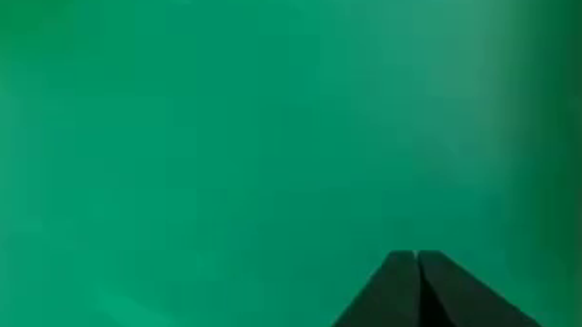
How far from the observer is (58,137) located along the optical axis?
201 millimetres

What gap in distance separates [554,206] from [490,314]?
9.3 centimetres

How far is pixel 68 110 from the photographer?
201 mm

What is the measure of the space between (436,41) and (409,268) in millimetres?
95

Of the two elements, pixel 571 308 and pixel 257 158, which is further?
pixel 257 158

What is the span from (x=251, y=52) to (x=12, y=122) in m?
0.081

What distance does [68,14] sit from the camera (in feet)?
0.672

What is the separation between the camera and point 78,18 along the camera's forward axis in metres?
0.204

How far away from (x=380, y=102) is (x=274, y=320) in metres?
0.068

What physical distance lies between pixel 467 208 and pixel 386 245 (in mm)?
24

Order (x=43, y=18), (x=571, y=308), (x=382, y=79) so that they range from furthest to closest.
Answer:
1. (x=43, y=18)
2. (x=382, y=79)
3. (x=571, y=308)

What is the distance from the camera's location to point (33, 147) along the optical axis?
0.203 m

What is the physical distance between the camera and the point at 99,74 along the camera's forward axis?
7.85 inches

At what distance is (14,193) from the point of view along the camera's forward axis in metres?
0.203

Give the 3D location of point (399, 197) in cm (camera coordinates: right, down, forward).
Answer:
(3.0, 0.9, 16.9)

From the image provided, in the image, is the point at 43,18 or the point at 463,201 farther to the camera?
the point at 43,18

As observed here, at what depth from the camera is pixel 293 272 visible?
17.5cm

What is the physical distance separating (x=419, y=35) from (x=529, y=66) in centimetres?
3.1

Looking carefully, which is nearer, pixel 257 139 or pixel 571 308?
pixel 571 308

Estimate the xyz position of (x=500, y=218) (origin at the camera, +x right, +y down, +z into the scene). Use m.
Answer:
(0.056, 0.015, 0.161)

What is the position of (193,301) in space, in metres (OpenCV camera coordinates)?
(-0.027, 0.040, 0.182)

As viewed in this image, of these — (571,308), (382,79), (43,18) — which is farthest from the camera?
(43,18)

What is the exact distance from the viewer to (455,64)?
16.9 cm
